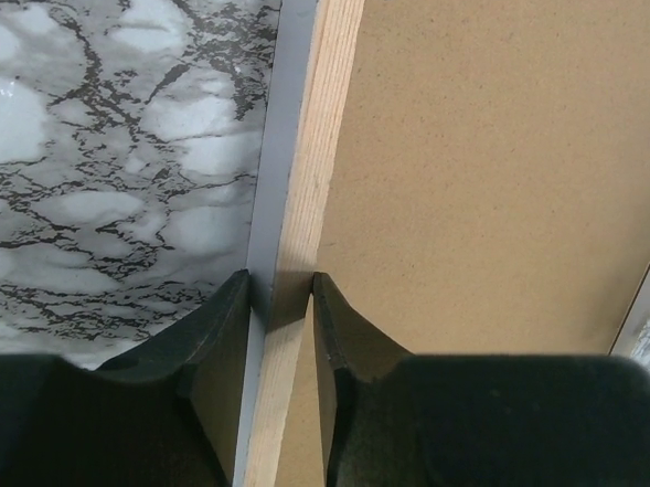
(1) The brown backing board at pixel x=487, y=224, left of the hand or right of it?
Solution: That's right.
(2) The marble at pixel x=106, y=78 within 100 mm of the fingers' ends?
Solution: Yes.
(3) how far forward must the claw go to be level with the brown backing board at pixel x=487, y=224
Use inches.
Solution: 2.0 in ahead.
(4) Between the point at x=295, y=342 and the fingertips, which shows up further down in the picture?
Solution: In the picture, the point at x=295, y=342 appears further down.
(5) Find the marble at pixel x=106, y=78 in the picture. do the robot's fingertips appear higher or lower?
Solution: The robot's fingertips are lower in the picture.
